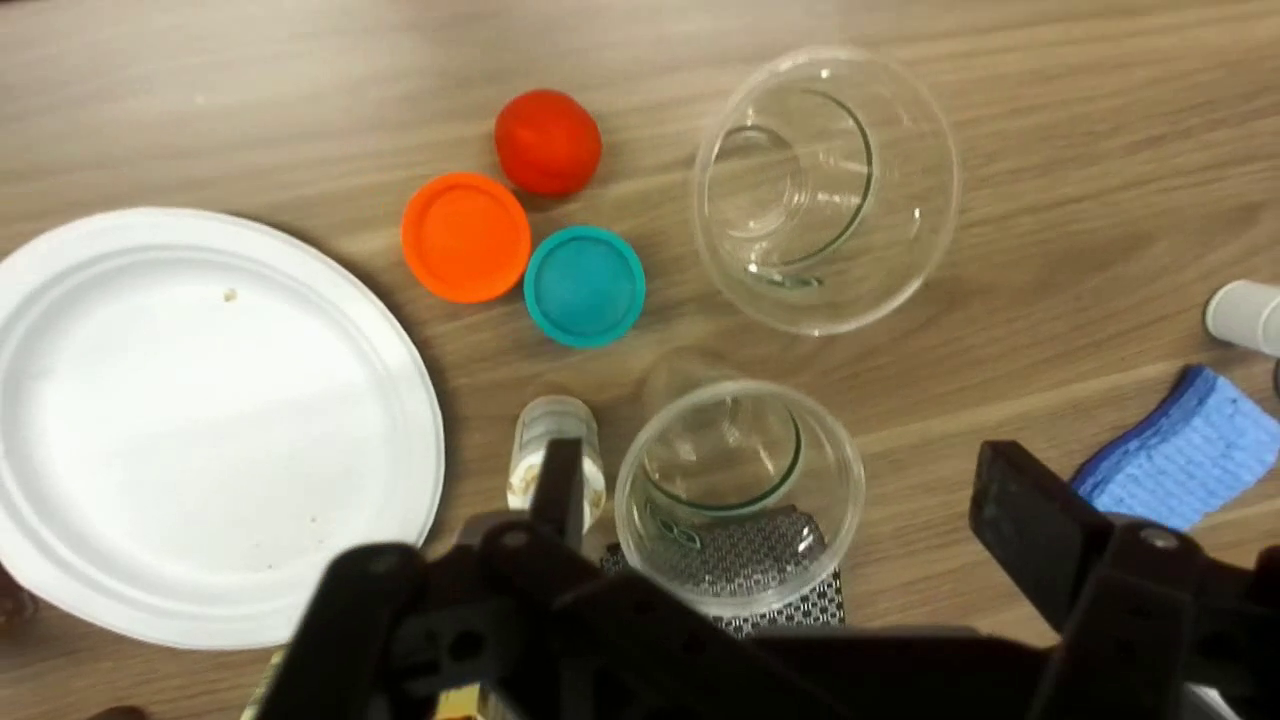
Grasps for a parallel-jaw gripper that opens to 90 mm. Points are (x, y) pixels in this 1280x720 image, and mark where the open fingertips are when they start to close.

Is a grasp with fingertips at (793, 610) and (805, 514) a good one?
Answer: Yes

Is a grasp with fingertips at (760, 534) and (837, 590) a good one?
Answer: No

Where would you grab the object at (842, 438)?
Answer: [[766, 434], [890, 441]]

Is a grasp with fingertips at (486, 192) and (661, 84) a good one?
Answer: No

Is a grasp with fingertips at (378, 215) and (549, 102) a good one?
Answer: No

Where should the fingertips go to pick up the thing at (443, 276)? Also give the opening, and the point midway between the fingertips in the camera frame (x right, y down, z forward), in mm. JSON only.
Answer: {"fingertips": [[503, 317], [557, 187]], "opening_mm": 63, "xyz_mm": [-51, -49, 327]}

